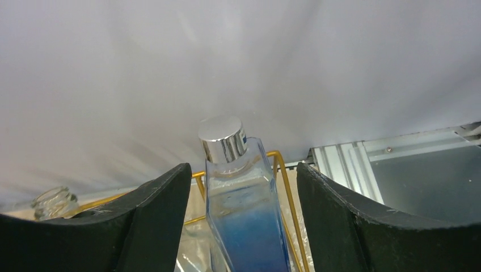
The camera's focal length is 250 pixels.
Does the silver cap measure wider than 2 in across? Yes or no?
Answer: No.
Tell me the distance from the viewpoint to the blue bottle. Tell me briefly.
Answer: Approximately 7.7 in.
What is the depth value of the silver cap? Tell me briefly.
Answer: Maybe 6.7 in.
